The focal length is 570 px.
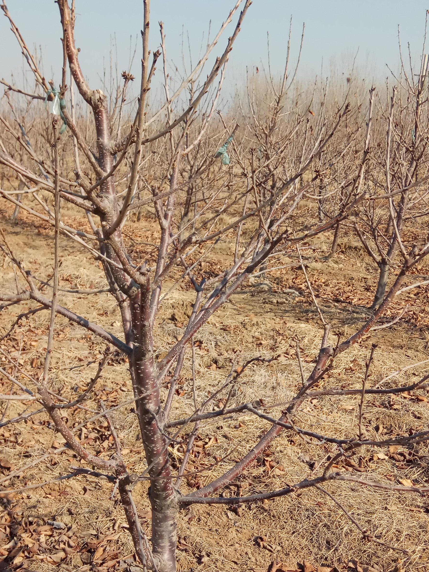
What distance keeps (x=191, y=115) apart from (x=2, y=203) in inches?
635

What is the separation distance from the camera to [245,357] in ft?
20.1

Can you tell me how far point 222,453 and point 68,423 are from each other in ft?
4.31

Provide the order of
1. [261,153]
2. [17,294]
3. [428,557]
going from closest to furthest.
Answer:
1. [17,294]
2. [428,557]
3. [261,153]

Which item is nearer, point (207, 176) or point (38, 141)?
point (207, 176)

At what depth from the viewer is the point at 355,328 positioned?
22.8ft

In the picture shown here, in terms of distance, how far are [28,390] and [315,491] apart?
3.02m

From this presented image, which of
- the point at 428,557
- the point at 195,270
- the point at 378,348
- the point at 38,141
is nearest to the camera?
the point at 428,557

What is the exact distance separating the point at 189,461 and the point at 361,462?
1.27 metres

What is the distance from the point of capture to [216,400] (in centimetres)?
420

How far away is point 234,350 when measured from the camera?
6.29 meters

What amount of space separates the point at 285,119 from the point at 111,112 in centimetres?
986

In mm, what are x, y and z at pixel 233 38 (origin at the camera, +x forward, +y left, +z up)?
(1342, -41, 557)

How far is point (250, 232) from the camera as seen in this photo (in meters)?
12.2

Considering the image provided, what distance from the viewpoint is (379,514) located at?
3.66 metres

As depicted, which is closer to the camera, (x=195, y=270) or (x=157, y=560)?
(x=157, y=560)

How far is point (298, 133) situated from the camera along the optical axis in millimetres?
8120

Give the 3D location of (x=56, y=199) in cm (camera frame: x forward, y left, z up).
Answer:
(112, 31, 17)

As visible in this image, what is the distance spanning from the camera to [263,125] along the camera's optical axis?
8.76 meters

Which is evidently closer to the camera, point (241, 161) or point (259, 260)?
point (259, 260)

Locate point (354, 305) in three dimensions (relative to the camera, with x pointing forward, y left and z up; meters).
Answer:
(8.15, -1.95, -0.28)

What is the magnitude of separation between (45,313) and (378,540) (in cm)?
546

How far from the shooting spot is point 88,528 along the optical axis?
347cm
